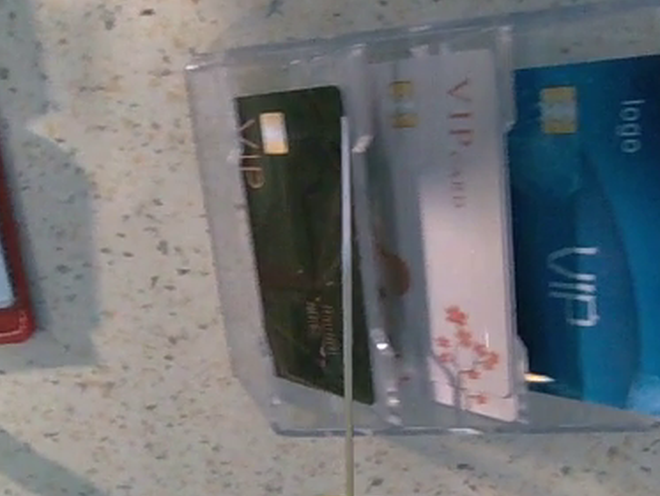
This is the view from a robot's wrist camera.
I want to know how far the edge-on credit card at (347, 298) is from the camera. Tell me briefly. The edge-on credit card at (347, 298) is at a depth of 17.7 cm.
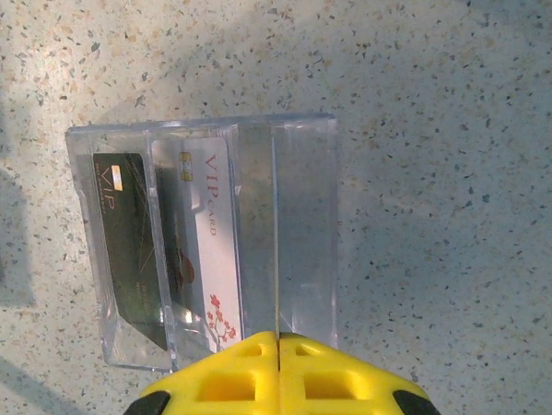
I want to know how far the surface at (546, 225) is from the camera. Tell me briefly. The surface at (546, 225) is at a depth of 18.7 cm.
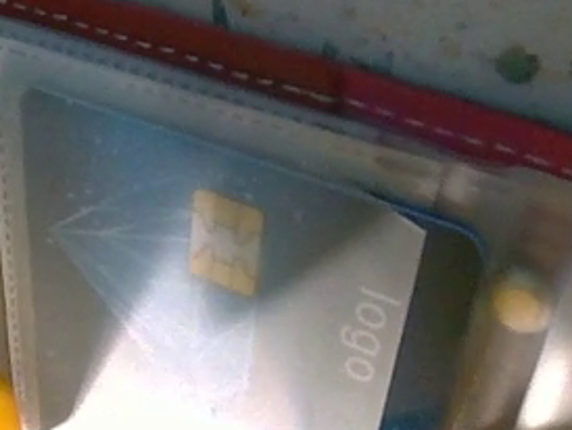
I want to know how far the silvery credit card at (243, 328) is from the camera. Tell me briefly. The silvery credit card at (243, 328) is at a depth of 9.2 cm.
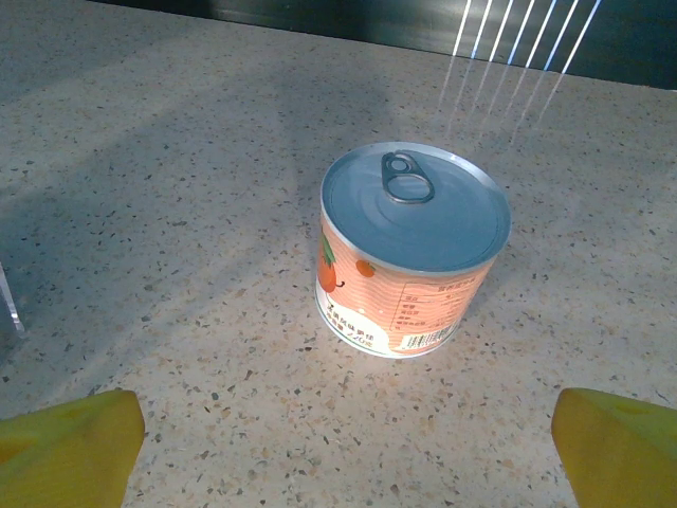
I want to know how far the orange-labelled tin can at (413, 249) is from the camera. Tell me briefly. The orange-labelled tin can at (413, 249) is at a depth of 14.7 cm.
